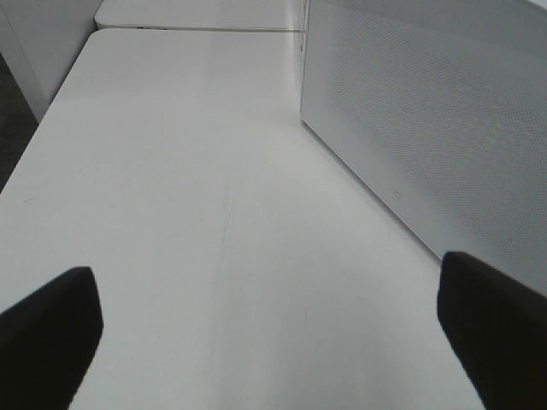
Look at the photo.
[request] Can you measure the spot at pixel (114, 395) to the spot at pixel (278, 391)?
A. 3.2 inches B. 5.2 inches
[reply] B. 5.2 inches
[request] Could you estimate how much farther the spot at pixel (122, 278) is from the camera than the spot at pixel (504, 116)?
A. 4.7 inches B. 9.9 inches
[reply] A. 4.7 inches
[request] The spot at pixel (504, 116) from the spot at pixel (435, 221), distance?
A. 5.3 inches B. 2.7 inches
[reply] A. 5.3 inches
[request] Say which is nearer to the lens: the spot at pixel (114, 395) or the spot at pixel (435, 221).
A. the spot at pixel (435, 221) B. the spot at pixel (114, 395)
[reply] B. the spot at pixel (114, 395)
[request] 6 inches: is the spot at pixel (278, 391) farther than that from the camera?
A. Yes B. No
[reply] A. Yes
